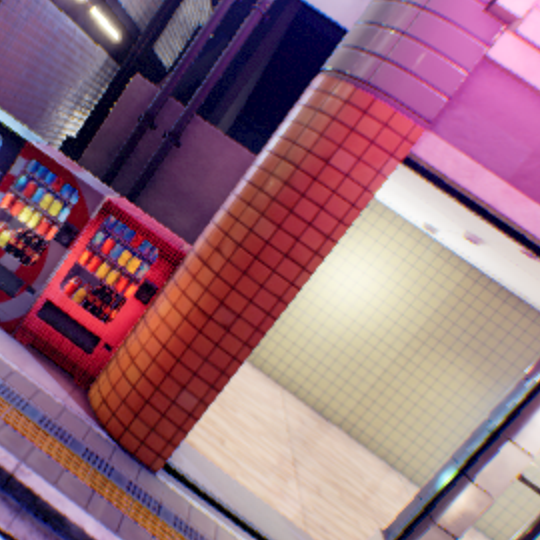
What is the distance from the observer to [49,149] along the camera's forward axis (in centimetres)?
749

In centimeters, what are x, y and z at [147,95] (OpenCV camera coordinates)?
(-225, -314, 1122)

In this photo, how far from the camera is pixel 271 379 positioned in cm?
1451

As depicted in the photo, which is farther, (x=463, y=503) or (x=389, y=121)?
(x=463, y=503)

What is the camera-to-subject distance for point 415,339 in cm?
1459

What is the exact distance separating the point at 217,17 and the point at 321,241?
5806mm

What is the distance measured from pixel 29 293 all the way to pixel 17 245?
606 mm

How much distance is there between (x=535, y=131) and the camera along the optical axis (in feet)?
21.9

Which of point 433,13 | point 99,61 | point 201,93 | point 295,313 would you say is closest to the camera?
point 433,13

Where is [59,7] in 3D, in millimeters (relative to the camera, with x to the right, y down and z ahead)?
(-3000, -3742, 8603)

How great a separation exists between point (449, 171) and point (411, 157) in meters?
0.38

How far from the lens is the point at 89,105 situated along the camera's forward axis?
510 inches

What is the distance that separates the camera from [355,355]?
14.6 metres

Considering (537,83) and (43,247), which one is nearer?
(537,83)

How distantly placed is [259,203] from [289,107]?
10.1 m

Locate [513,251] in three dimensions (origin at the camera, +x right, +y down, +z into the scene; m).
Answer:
(3.05, -0.26, 9.43)

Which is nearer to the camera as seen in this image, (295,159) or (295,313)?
(295,159)

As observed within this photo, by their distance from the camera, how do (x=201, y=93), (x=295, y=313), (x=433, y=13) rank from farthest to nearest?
(x=295, y=313) → (x=201, y=93) → (x=433, y=13)

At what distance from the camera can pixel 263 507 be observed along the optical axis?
823 centimetres

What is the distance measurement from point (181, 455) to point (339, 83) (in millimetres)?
4645

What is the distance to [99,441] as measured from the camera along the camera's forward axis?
667cm

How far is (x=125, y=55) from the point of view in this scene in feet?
42.7

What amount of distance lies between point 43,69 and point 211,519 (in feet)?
22.9
